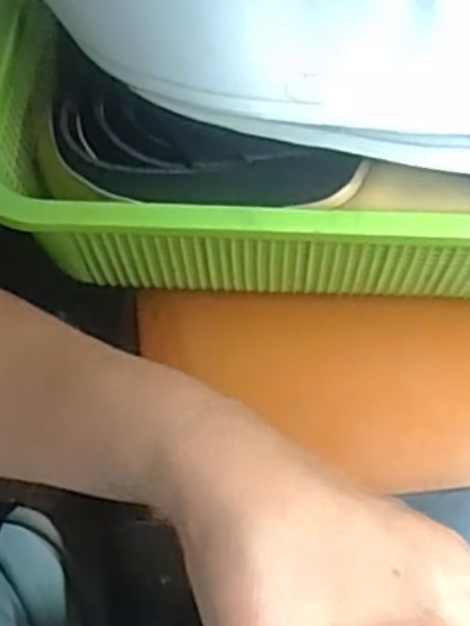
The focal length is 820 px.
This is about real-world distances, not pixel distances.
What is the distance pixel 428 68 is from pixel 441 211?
6.6 cm

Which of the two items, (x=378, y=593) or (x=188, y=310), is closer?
(x=378, y=593)

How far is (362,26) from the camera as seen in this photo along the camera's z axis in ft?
0.981

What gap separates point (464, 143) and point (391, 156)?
30mm

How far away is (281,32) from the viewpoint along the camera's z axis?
303mm

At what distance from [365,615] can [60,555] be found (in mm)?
303

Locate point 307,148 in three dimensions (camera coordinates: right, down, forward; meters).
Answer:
(0.031, -0.069, 0.343)

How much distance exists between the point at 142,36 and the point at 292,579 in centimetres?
20.7

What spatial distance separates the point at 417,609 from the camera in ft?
0.734

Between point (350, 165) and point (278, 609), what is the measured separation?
19.4 cm

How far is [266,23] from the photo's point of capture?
0.992ft

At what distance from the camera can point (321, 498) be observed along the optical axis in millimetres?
241

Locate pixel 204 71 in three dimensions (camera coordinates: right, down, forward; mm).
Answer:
(-11, -92, 316)

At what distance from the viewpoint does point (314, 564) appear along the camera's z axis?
9.04 inches

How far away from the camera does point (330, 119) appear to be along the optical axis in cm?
32.1

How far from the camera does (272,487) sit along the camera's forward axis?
239 mm

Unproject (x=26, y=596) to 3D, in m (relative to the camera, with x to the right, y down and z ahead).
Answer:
(-0.116, 0.159, 0.457)

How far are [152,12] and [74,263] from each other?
0.149 metres

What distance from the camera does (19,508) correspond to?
0.531m
